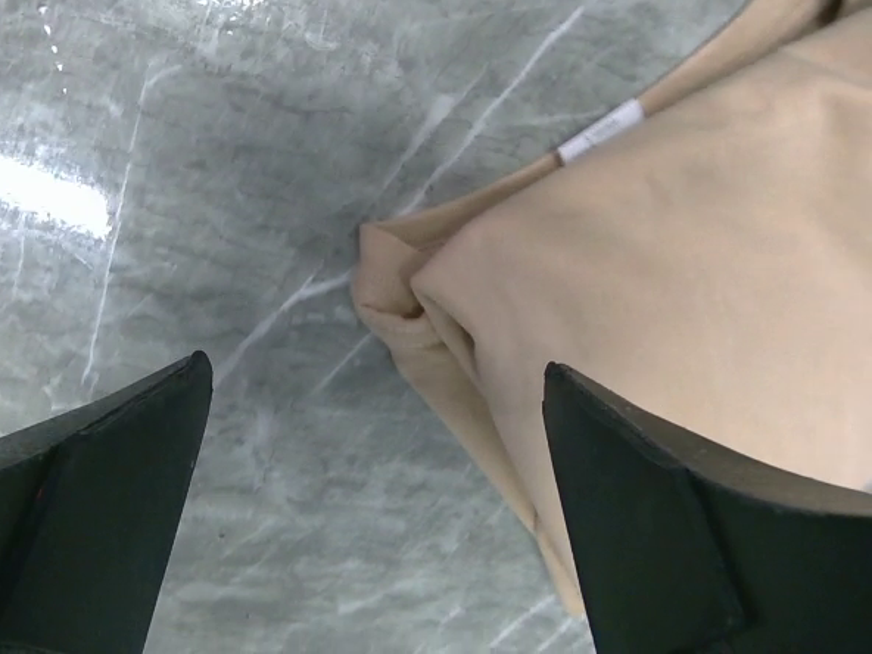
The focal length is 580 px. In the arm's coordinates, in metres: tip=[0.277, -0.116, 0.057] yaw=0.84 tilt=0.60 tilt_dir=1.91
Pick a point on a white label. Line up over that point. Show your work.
White label: pixel (628, 115)
Where the gripper would land: (336, 307)
Gap right in the image ~ 0.101 m
Gap up in the image ~ 0.061 m
Image right, in the arm's axes = (cos(yaw), sin(yaw)) = (cos(0.84), sin(0.84)) = (0.667, 0.745)
Image up, in the arm's axes = (-sin(yaw), cos(yaw)) = (-0.745, 0.667)
Move = gap right * image right + gap up * image up = 0.101 * (0.667, 0.745) + 0.061 * (-0.745, 0.667) = (0.022, 0.116) m
Goal = tip + move = (0.277, -0.116) + (0.022, 0.116) = (0.299, 0.000) m
Length of the move = sqrt(0.022**2 + 0.116**2) = 0.118 m
Lined up to begin with (within 0.02 m)? 0.118 >= 0.02, so no
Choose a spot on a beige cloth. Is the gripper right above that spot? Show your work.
Beige cloth: pixel (687, 264)
Where the gripper would land: (336, 307)
Gap right in the image ~ 0.111 m
Gap up in the image ~ 0.015 m
Image right, in the arm's axes = (cos(yaw), sin(yaw)) = (cos(0.84), sin(0.84)) = (0.667, 0.745)
Image up, in the arm's axes = (-sin(yaw), cos(yaw)) = (-0.745, 0.667)
Move = gap right * image right + gap up * image up = 0.111 * (0.667, 0.745) + 0.015 * (-0.745, 0.667) = (0.063, 0.093) m
Goal = tip + move = (0.277, -0.116) + (0.063, 0.093) = (0.340, -0.023) m
Length of the move = sqrt(0.063**2 + 0.093**2) = 0.112 m
Lined up (within 0.02 m)? 0.112 >= 0.02, so no
